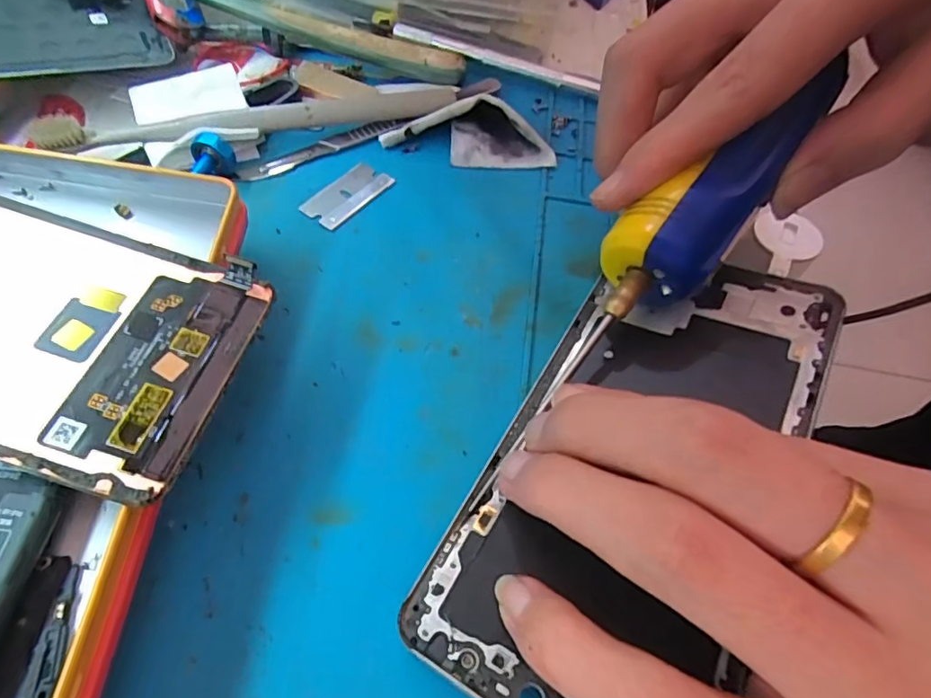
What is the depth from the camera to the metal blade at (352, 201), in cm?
21.9
